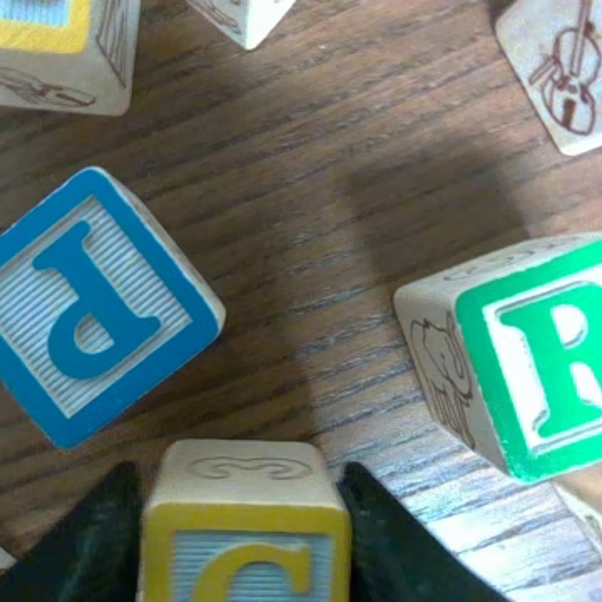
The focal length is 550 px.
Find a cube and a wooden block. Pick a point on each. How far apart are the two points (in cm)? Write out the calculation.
Cube: at (37, 56), depth ≈ 7.7 cm
Wooden block: at (246, 515), depth ≈ 7.3 cm
Gap across the image ≈ 7.0 cm
Depth gap = 7.7 - 7.3 = 0.4 cm
Total distance = sqrt(gap across the image^2 + depth gap^2) = sqrt(7.0^2 + 0.4^2) = 7.0 cm
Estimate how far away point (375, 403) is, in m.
0.106
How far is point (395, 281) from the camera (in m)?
0.106
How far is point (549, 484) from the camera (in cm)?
10.7
